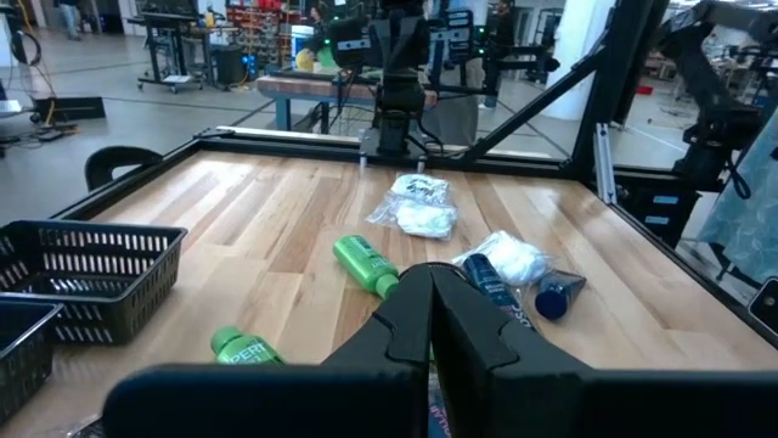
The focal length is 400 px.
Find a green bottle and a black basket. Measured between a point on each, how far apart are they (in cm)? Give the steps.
Green bottle: at (373, 271), depth ≈ 38.0 cm
Black basket: at (99, 268), depth ≈ 37.0 cm
Difference in the image plane ≈ 26.0 cm
Depth difference = 38.0 − 37.0 = 1.0 cm
Total distance = √(difference in the image plane² + depth difference²) = √(26.0² + 1.0²) = 26.0 cm
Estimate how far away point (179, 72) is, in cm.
431.0
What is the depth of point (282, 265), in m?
0.422
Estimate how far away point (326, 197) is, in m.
0.591
